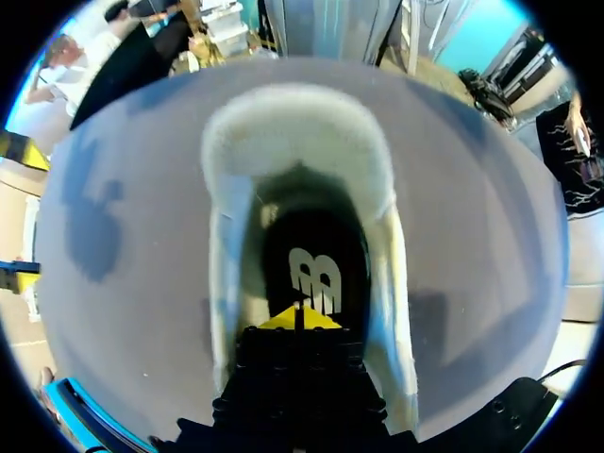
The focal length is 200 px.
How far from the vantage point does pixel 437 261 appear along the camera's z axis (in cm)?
14.7

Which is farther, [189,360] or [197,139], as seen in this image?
[197,139]

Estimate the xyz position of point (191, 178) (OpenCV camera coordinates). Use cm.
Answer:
(-10.1, -4.8, 16.0)

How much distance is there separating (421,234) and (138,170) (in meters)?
0.299

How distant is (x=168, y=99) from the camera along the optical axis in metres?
0.177

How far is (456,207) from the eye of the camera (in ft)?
0.503

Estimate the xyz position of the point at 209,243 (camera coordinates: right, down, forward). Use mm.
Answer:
(-75, 10, 152)

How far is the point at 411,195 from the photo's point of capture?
0.155 metres

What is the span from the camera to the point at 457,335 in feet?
0.442

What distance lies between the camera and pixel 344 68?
17.7 centimetres

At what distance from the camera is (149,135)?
170 millimetres

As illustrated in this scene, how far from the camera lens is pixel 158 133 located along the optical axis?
17.0 centimetres

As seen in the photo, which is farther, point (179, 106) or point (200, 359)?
point (179, 106)

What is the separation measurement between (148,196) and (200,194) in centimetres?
6.8

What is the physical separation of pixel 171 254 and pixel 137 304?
0.077 meters

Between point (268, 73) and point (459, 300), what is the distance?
1.044 ft

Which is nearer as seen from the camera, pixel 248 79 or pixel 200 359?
pixel 200 359
